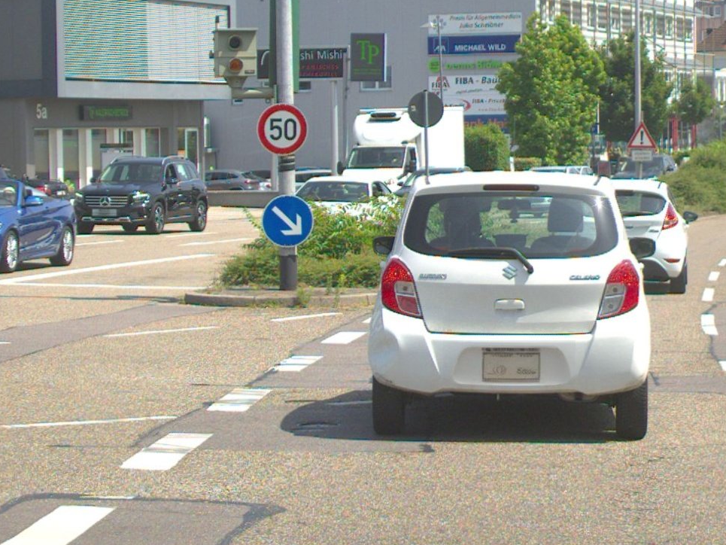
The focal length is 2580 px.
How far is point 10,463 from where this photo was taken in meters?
13.5

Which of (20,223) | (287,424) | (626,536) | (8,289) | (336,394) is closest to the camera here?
(626,536)

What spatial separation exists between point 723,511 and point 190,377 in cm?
780

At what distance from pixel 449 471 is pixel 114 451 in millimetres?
1957

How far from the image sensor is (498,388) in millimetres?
14060

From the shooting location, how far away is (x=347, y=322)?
85.3 feet

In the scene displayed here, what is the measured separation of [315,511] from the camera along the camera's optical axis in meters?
11.8

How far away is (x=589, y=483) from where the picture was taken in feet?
42.1

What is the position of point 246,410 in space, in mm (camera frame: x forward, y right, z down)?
(16399, -738, 870)

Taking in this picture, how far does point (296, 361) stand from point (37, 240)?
1665cm

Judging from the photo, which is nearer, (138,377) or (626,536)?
(626,536)

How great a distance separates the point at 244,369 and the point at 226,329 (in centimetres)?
496

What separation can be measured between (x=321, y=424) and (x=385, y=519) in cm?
423

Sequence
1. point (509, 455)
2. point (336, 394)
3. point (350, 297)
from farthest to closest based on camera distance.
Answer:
point (350, 297)
point (336, 394)
point (509, 455)

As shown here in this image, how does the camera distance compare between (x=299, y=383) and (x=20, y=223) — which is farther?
(x=20, y=223)

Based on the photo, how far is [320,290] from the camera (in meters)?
29.1

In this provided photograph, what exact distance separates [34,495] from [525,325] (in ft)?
10.5

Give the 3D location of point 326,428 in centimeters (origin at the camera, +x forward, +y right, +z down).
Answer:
(1583, -22, 95)

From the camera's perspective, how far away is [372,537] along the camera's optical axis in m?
10.9

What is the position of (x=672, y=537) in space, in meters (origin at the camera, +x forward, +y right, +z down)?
(11.04, 1.33, 1.12)

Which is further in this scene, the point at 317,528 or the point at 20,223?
the point at 20,223

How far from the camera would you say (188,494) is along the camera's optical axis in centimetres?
1227

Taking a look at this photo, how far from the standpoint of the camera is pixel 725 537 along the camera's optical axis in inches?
435
